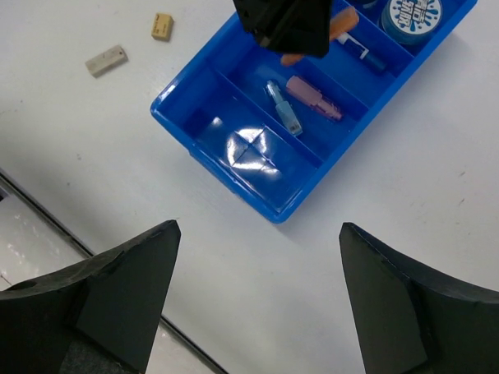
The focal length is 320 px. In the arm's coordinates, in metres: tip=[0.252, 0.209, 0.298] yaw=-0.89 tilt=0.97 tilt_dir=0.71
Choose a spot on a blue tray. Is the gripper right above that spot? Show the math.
Blue tray: pixel (216, 108)
Going straight down, the gripper lands at: (273, 224)
Error right in the picture ≈ -0.080 m
Error up in the picture ≈ 0.155 m
Picture right, in the arm's axes = (cos(yaw), sin(yaw)) = (cos(-0.89), sin(-0.89)) = (0.629, -0.777)
Picture up, in the arm's axes = (-sin(yaw), cos(yaw)) = (0.777, 0.629)
Move = error right · picture right + error up · picture up = -0.080 · (0.629, -0.777) + 0.155 · (0.777, 0.629) = (0.070, 0.160) m
Target = tip + move = (0.252, 0.209) + (0.070, 0.160) = (0.322, 0.369) m
Distance to move = √(0.070² + 0.160²) = 0.175 m
Lined up (within 0.02 m)? 0.175 ≥ 0.02, so no
